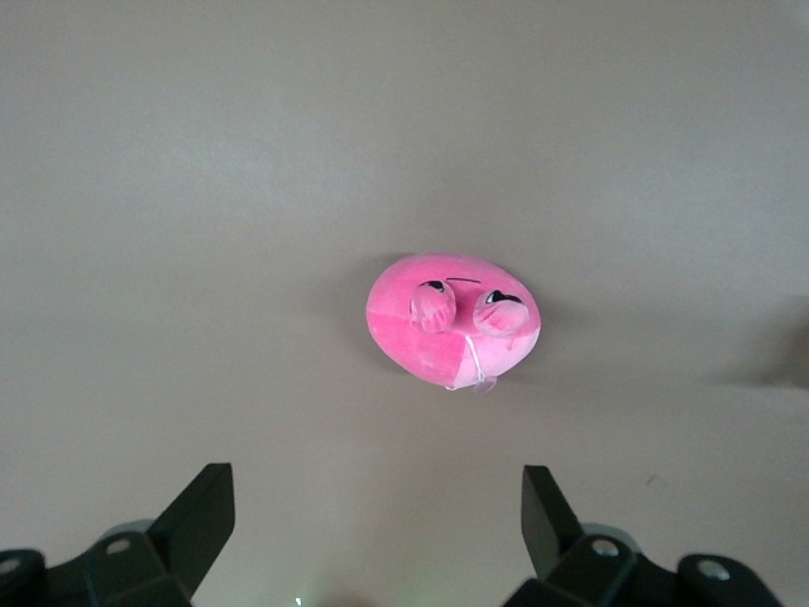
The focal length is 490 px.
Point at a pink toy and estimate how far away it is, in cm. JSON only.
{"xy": [448, 315], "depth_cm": 45.0}
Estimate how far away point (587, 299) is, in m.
0.612
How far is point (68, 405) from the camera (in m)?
0.644
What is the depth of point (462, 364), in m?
0.491
